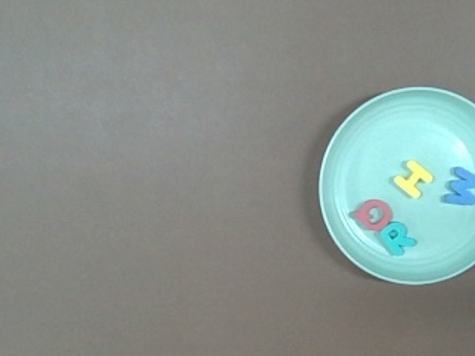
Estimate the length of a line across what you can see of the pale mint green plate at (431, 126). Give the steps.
True size ≈ 19.9 cm
Edges: (416, 87), (416, 284)
Size in the image = 284 − 87 = 197 px
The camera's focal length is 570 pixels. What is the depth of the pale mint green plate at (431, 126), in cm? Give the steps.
Distance from the camera = focal length × true size / size in the image = 570 × 19.9 / 197 = 57.6 cm
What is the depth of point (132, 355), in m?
0.62
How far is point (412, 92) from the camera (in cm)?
56.6
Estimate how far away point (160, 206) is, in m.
0.60
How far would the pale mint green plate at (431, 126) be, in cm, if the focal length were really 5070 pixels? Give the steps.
Distance from the camera = focal length × true size / size in the image = 5070 × 19.9 / 197 = 512.1 cm
